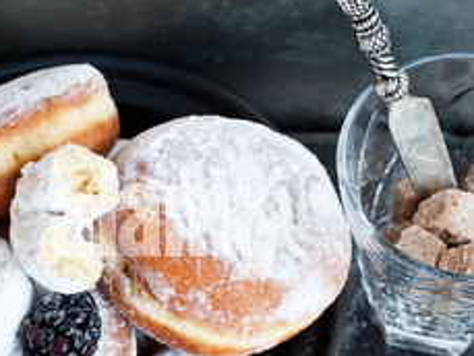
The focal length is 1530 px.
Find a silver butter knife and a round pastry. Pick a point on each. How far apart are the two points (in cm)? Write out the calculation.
Silver butter knife: pixel (371, 30), depth: about 50.9 cm
Round pastry: pixel (222, 236), depth: about 48.7 cm
Difference across the image: about 8.6 cm
Depth difference = 50.9 - 48.7 = 2.2 cm
Straight-line distance = sqrt(difference across the image^2 + depth difference^2) = sqrt(8.6^2 + 2.2^2) = 8.9 cm
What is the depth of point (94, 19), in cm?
56.9
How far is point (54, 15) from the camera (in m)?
0.568
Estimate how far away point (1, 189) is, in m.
0.496
